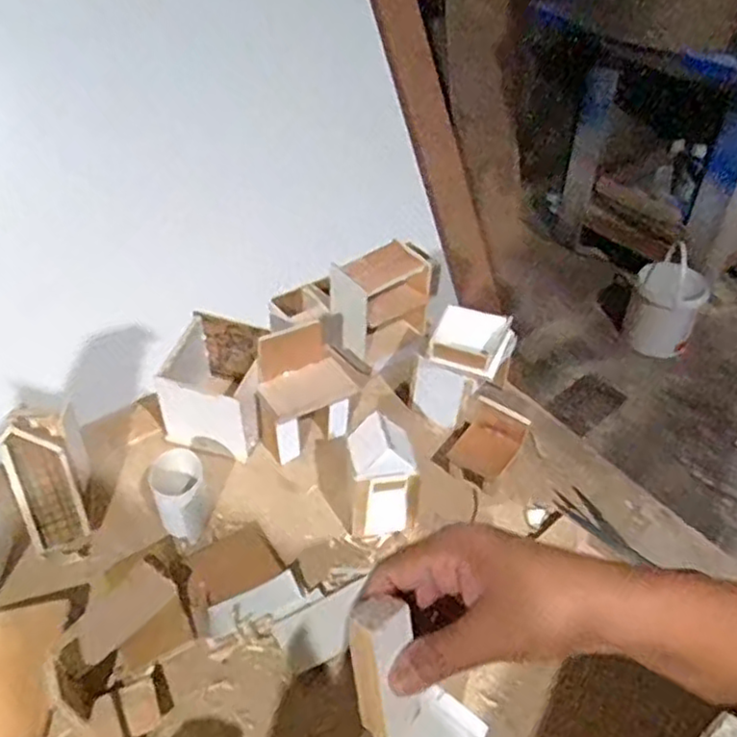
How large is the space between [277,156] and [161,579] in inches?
37.12

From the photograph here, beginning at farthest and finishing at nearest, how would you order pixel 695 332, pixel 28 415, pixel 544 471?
pixel 695 332, pixel 544 471, pixel 28 415

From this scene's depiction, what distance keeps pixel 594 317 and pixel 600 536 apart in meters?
1.578

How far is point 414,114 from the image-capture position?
5.801ft

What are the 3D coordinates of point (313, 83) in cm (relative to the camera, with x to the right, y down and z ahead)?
(-9.6, -49.7, 121.7)

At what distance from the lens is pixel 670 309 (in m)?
1.846

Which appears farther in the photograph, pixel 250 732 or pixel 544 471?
pixel 544 471

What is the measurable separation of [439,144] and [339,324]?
1171 millimetres

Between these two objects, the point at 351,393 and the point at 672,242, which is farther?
the point at 672,242

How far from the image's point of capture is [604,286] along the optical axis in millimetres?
2054

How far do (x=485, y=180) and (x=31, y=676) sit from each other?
2.111 meters

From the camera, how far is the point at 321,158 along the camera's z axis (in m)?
1.290

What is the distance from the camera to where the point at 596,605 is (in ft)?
1.055

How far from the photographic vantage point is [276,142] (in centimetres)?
129.2

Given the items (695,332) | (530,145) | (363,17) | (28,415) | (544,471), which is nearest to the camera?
(28,415)

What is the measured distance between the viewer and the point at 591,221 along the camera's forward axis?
219.7 cm

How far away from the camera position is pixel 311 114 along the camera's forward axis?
1.286m

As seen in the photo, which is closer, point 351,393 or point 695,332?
point 351,393

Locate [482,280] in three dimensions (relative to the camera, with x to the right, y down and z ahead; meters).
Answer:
(0.287, -0.222, 1.761)

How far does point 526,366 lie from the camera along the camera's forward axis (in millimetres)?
1920

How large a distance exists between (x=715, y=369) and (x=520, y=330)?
49.2cm

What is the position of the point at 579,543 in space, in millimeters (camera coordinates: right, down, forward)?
(171, 141, 565)
